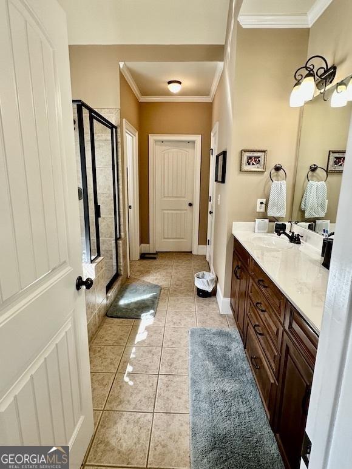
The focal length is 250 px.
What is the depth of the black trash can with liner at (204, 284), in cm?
300.3
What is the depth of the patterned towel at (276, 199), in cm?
229.7
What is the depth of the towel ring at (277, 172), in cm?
231.2
